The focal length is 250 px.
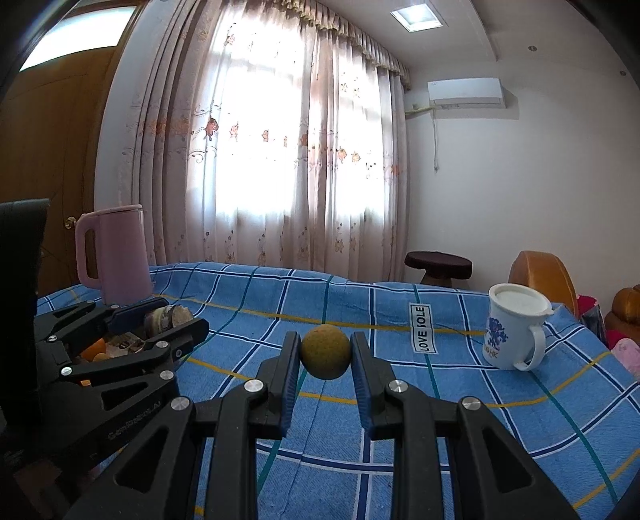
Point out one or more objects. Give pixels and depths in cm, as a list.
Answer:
- white mug (514, 326): 22.7 cm
- chunk (168, 318): 14.2 cm
- round yellow-brown fruit (325, 357): 10.6 cm

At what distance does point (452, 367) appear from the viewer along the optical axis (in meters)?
0.270

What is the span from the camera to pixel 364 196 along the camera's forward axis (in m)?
1.962

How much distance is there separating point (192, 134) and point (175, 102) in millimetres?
211

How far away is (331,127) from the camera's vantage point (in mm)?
1478

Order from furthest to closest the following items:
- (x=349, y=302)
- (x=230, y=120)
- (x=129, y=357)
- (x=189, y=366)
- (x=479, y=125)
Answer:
(x=479, y=125), (x=230, y=120), (x=349, y=302), (x=189, y=366), (x=129, y=357)

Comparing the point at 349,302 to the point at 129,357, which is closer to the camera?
the point at 129,357

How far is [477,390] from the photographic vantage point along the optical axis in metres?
0.219

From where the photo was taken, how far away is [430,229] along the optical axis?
231.4 cm

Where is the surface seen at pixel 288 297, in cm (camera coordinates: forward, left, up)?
(42.0, 5.9, -3.9)

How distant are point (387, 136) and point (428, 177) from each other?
0.619m

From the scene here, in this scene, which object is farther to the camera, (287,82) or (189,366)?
(287,82)

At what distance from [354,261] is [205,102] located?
1550 mm

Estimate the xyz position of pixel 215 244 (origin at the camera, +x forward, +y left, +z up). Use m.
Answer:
(1.137, 0.534, 0.155)

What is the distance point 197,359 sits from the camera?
273 millimetres

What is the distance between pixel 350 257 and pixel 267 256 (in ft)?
2.449

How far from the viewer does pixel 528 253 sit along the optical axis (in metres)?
1.015

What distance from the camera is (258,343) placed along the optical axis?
329 millimetres
